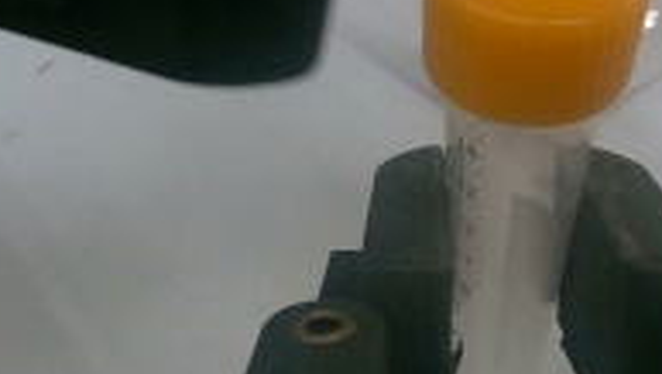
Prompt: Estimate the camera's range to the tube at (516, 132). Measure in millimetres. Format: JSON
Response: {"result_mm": 66}

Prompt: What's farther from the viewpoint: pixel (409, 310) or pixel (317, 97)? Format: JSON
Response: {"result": "pixel (317, 97)"}

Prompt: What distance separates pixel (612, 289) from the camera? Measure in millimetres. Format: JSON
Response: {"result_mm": 75}

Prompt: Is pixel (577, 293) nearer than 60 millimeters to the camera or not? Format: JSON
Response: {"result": false}

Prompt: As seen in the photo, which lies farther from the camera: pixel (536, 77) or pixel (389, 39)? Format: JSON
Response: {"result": "pixel (389, 39)"}

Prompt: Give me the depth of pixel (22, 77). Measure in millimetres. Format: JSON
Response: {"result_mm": 310}

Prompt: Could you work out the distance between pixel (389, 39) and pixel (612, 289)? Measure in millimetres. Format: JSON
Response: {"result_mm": 245}

